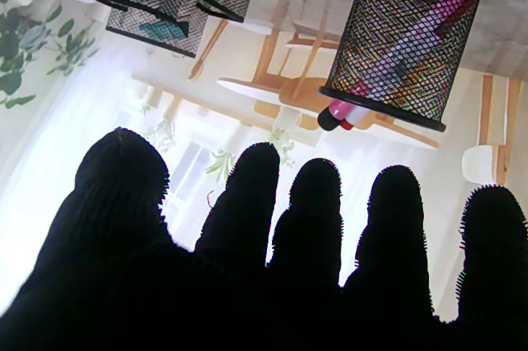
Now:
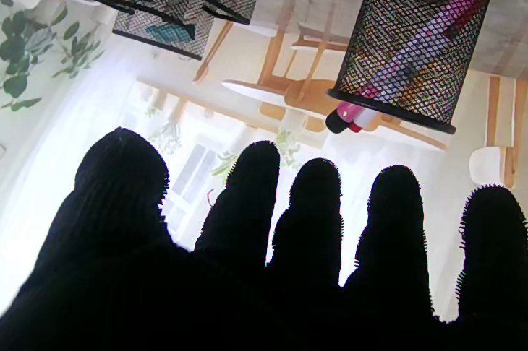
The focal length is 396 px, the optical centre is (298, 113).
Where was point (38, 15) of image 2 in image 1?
[33, 12]
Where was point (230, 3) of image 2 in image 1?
[224, 1]
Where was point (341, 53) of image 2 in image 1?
[333, 51]
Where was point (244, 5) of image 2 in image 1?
[238, 3]
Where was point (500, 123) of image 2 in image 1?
[492, 122]
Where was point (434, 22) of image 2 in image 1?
[424, 20]
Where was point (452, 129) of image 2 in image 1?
[442, 127]
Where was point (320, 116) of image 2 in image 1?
[313, 114]
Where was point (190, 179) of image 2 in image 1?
[184, 177]
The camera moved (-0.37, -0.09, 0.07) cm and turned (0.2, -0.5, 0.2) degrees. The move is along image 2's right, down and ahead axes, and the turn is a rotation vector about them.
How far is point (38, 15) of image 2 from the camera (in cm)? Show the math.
Match in image 1: (33, 12)
Lens distortion: small
With the camera's turn undone = (33, 12) rotated by (-0.2, 0.5, -0.2) degrees = (38, 15)
Shift in x = 38 - 38 = 0 px, too small to triangulate
Estimated depth ≈ 102.1 cm
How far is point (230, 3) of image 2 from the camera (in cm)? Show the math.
Match in image 1: (224, 1)
Lens distortion: small
With the camera's turn undone = (224, 1) rotated by (-0.2, 0.5, -0.2) degrees = (227, 3)
Shift in x = 227 - 230 = -3 px, too small to triangulate
Estimated depth ≈ 43.6 cm
